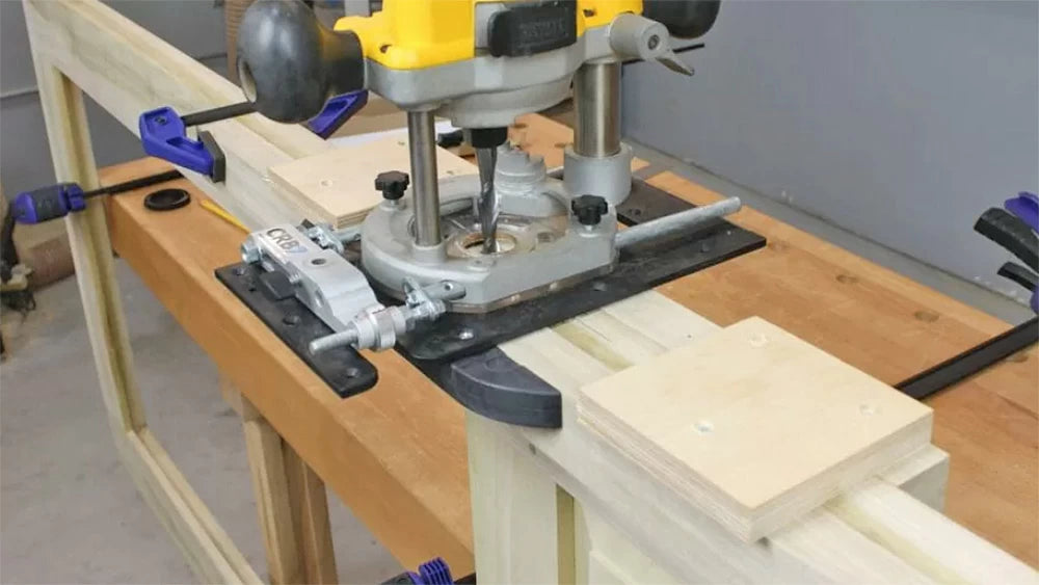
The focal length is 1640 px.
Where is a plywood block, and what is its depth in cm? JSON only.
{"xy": [755, 423], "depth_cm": 88.5}
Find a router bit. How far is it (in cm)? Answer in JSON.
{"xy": [487, 180], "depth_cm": 103.6}
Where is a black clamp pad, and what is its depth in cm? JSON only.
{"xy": [498, 389], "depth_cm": 95.5}
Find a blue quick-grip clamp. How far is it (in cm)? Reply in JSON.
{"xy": [178, 143], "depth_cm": 137.6}
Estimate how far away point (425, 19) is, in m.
0.933
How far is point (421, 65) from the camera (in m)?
0.939
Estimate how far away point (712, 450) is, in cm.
86.3
